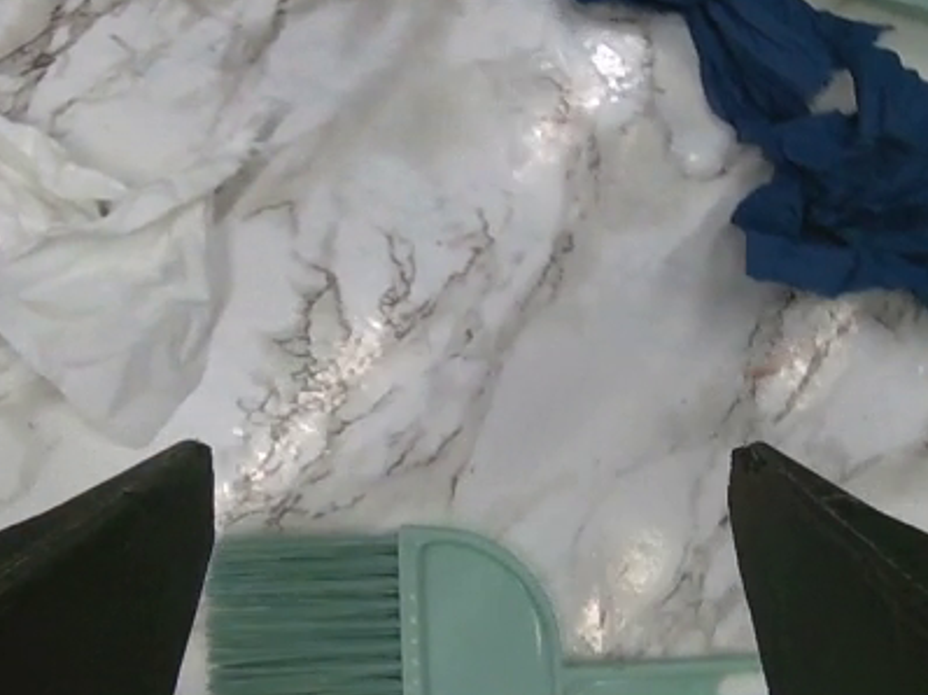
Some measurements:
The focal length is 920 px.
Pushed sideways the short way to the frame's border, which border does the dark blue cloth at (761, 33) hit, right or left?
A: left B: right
B
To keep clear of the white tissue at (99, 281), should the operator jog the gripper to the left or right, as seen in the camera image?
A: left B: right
B
